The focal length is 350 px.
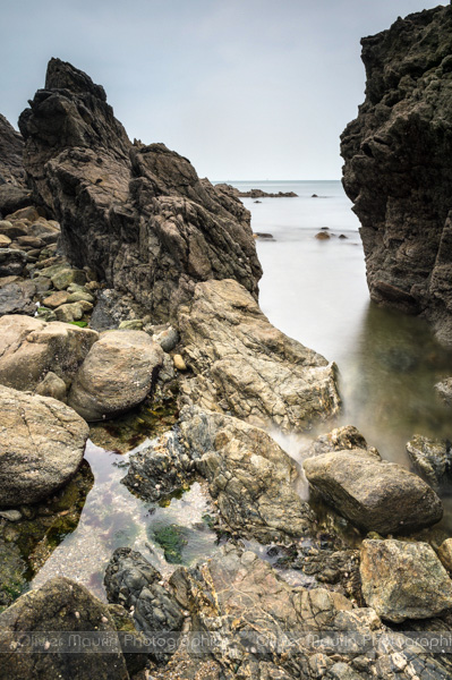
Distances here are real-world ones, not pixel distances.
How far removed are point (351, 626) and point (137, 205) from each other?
20609 millimetres

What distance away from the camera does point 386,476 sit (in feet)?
26.1

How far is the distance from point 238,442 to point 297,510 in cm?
219

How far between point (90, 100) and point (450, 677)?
43021 millimetres

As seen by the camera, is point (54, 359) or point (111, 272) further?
point (111, 272)

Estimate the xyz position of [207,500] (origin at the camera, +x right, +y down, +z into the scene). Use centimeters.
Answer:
(-47, 417, 910)

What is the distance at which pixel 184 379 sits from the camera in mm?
13797

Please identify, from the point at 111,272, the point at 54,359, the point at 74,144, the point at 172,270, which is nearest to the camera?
the point at 54,359

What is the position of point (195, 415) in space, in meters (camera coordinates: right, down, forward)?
(-0.99, 2.43, 11.28)

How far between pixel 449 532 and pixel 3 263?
27.8 m

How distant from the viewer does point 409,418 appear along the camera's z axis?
12680mm

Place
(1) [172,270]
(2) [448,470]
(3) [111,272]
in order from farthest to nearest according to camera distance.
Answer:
(3) [111,272] → (1) [172,270] → (2) [448,470]

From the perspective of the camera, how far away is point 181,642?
5984 mm

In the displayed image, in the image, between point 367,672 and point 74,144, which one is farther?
point 74,144

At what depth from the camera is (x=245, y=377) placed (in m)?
12.3

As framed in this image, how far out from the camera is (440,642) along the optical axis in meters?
5.93

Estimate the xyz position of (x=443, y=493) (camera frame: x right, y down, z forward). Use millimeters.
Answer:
(5880, 4150, 9469)

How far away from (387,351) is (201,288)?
10092mm

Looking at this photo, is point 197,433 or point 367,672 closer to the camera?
point 367,672

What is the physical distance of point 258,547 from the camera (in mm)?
7867

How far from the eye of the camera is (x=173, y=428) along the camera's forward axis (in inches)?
456

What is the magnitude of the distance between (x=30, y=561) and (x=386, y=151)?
20.1 metres

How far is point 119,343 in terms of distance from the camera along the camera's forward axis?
12.8m
